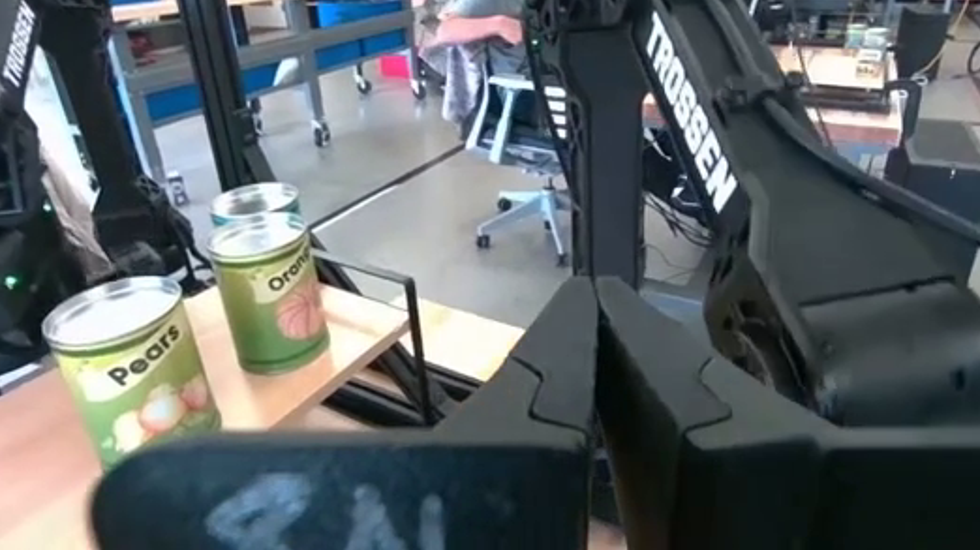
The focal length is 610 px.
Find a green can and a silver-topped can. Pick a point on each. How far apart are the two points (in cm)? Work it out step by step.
Green can: at (117, 327), depth ≈ 33.1 cm
Silver-topped can: at (260, 198), depth ≈ 48.4 cm
Difference in the image plane ≈ 7.6 cm
Depth difference = 48.4 − 33.1 = 15.3 cm
Straight-line distance = √(difference in the image plane² + depth difference²) = √(7.6² + 15.3²) = 17.1 cm
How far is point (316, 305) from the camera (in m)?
0.464
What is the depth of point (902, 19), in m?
4.770
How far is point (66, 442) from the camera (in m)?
0.384
